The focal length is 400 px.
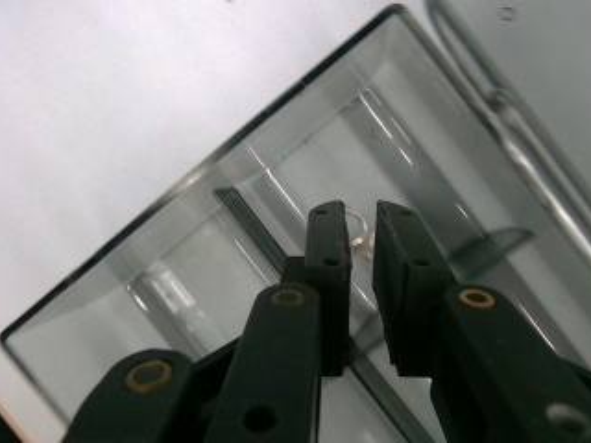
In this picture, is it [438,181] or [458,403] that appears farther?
[438,181]

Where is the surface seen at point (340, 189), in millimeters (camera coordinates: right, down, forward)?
(15, -11, 130)

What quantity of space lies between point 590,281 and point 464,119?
65 mm

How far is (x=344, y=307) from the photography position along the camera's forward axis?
0.07 metres

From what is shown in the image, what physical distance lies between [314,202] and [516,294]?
2.82 inches

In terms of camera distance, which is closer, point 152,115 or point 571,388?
point 571,388

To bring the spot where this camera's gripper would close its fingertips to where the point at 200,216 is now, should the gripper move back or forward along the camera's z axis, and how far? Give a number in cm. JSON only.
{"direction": "forward", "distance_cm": 2.6}

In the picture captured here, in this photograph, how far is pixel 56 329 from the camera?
14.9 cm

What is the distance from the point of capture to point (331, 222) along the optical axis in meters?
0.09

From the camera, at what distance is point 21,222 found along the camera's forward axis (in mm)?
149

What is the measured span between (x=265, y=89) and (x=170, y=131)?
0.04 m

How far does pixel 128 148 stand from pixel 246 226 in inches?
1.90

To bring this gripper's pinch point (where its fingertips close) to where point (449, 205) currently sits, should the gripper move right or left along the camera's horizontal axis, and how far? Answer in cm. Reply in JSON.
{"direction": "right", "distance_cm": 3.2}

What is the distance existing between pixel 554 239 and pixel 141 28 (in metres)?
0.15

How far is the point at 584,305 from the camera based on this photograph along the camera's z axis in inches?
4.74

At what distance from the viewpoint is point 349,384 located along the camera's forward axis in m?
0.14

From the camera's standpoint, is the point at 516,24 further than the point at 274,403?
Yes

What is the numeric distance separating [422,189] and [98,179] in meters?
0.11

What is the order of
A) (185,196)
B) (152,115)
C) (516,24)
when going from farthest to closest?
1. (152,115)
2. (516,24)
3. (185,196)

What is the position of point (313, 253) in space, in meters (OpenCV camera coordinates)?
(0.004, 0.006, 0.078)

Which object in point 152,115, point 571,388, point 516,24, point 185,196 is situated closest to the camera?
point 571,388

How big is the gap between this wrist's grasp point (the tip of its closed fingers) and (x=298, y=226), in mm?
28

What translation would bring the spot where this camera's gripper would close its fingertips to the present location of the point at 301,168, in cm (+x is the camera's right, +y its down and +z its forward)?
(-1.5, -2.4, 2.0)

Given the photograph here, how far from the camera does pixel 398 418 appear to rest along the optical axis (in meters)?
0.13

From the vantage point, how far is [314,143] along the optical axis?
0.13 meters

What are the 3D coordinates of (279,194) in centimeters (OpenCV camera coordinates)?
(-0.5, -0.9, 13.3)

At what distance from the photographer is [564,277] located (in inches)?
4.75
